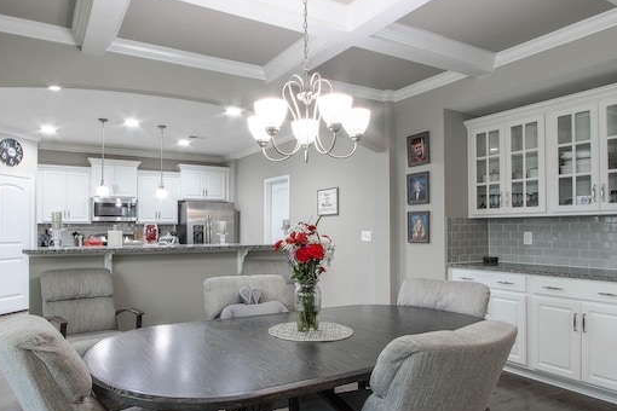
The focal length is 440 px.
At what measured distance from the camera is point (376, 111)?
4.65 meters

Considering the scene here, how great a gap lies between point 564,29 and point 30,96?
4875 mm

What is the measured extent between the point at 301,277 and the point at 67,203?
6.12 meters

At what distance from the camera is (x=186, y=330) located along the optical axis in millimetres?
2142

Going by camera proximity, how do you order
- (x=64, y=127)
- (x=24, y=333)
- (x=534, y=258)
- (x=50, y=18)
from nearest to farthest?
(x=24, y=333), (x=50, y=18), (x=534, y=258), (x=64, y=127)

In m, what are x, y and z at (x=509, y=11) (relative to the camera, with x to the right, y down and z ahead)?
(1.30, -1.25, 3.01)

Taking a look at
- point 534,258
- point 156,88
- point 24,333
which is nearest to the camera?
point 24,333

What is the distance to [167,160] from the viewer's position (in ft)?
26.0

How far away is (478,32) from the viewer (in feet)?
10.9

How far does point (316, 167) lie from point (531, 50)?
3.06 m

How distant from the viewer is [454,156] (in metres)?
4.31

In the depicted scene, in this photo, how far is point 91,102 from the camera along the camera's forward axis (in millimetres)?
4758

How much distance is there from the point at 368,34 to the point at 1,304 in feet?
19.6

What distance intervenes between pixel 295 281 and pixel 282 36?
76.9 inches

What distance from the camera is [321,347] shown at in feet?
6.18

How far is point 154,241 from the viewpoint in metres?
4.62

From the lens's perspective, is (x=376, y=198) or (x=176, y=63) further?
(x=376, y=198)

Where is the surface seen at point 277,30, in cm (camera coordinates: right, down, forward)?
(-22, -122, 314)

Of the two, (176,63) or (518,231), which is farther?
(518,231)

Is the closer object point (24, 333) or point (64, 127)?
point (24, 333)

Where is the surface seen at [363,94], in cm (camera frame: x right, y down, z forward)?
(54, -110, 450)

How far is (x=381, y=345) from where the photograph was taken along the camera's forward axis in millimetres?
1934

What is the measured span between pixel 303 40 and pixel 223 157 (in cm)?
525
